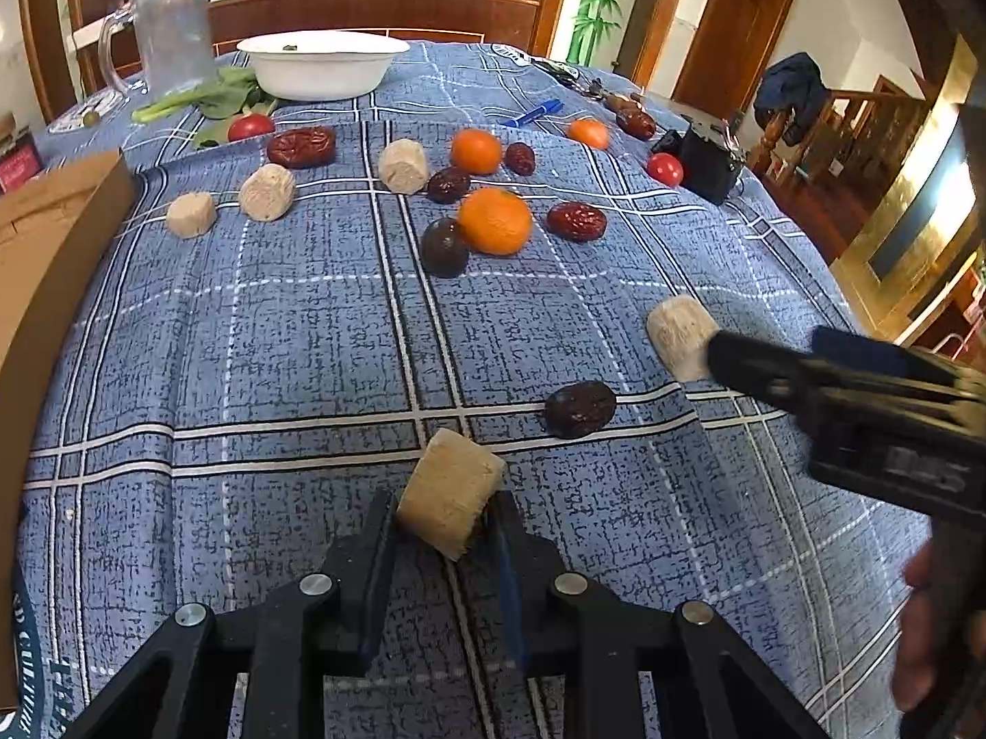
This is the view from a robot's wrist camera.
Operator: Estimate the distance that separates the dark date at (579, 408) and the white bowl at (321, 63). (in centimetres)
Robot: about 30.8 cm
Operator: Can I get the width of the dark date (centimetres)?
Robot: about 1.9 cm
Operator: Determine whether the dark date or the white bowl is closer to the camera.
Robot: the dark date
